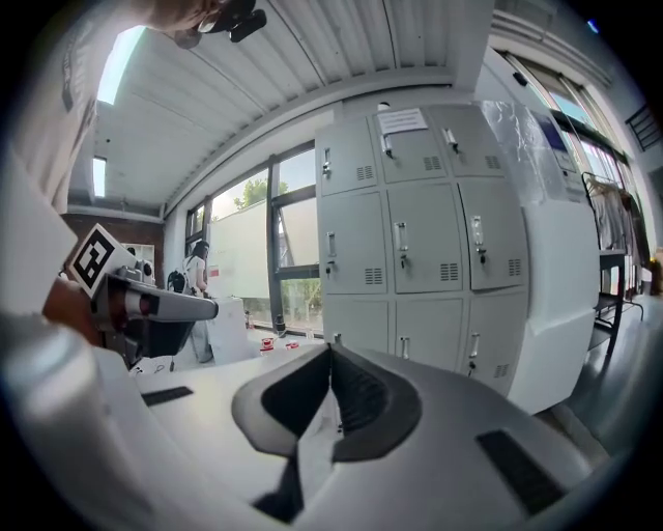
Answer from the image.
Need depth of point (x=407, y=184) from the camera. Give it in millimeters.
560 millimeters.
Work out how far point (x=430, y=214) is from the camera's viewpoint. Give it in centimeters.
53.0 centimeters.
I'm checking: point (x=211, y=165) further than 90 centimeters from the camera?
Yes.
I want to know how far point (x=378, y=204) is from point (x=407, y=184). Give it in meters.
0.150 meters.
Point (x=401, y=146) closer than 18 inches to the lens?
No.
